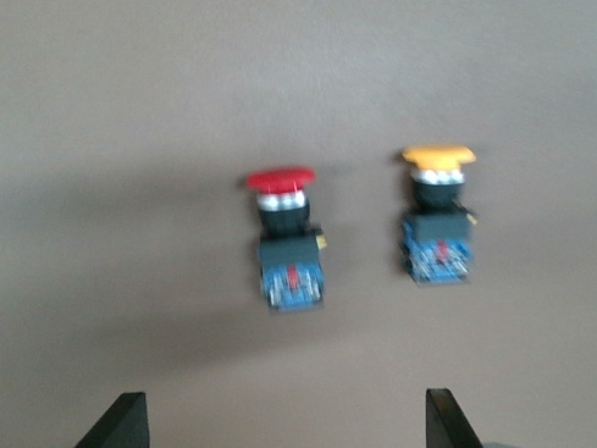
Q: Does pixel (194,410) appear deeper in the image than the red-capped button located at (286,252)? Yes or no?
A: Yes.
Q: what depth is the yellow-capped button located at (438,228) at
Report lengths in cm. Digits only.
A: 26.4
Q: Kindly provide the distance between pixel (194,410) and the yellow-capped button located at (438,228). Report lengths in cm. Digits only.
A: 19.1
Q: Could you estimate how far pixel (349,272) is from the camera (cm)? Digits only.
A: 29.4
Q: Need depth of pixel (188,443) from the camera. Report lengths in cm. Digits only.
A: 30.7
Q: For the log: distance between the red-capped button located at (286,252) and pixel (188,443) (cm)? Digits only.
A: 14.9
Q: Please tell me the depth of pixel (76,178) as seen from the camera. Report lengths in cm. Digits only.
A: 27.2
